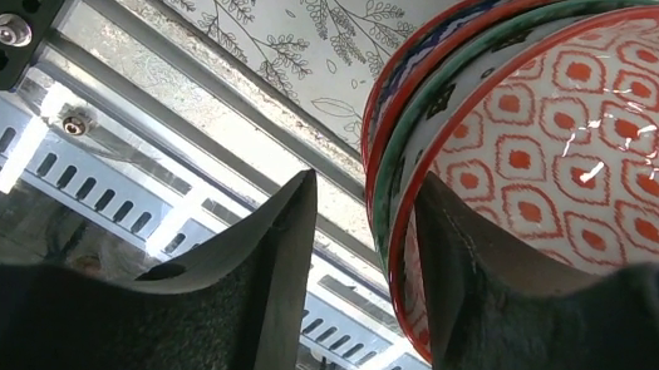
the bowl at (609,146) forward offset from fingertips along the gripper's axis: 2.2 cm
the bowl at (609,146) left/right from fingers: 8.7 cm right
